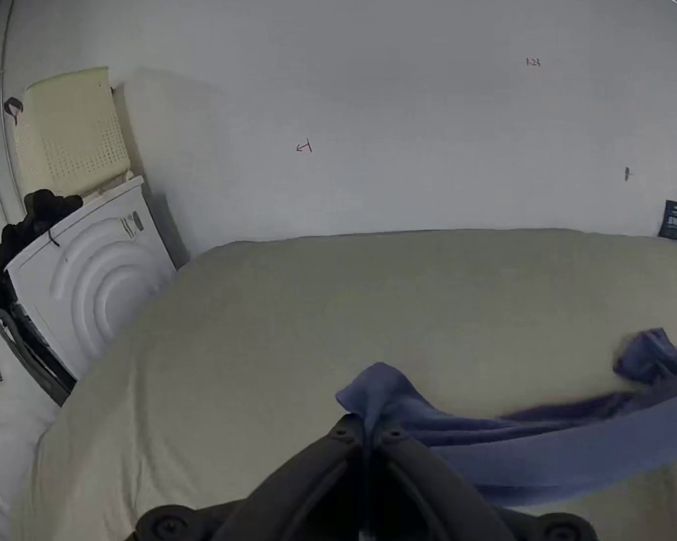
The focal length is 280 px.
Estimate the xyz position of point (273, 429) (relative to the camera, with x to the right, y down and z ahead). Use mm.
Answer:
(-86, 194, 303)

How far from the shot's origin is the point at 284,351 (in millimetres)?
425

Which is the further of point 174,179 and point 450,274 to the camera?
point 174,179

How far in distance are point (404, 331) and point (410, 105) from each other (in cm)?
57.9

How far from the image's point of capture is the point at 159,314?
62.5cm

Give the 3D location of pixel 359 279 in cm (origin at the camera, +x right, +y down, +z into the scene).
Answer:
(4.3, 1.8, 57.7)

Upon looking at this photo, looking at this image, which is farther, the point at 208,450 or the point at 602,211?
the point at 602,211

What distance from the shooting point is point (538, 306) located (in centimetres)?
38.6

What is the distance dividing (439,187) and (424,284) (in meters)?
0.35

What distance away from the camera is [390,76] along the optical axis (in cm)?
60.8

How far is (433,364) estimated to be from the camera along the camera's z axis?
342mm

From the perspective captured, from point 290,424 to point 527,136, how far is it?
0.83 m

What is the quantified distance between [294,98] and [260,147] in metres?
0.18

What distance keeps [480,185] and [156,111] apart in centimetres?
112.0

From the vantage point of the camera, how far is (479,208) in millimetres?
718

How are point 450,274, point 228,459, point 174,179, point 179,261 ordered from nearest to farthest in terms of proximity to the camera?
point 228,459, point 450,274, point 174,179, point 179,261

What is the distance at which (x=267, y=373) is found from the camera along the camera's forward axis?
0.39 metres

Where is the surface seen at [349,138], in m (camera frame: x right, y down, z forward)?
(0.023, -0.365, 0.723)

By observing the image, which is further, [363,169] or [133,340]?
[363,169]

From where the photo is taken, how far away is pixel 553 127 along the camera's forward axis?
1.757ft

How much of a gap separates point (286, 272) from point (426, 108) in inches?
21.60

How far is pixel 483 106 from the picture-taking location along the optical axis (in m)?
0.58

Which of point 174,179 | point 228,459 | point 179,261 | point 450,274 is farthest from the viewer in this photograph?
point 179,261
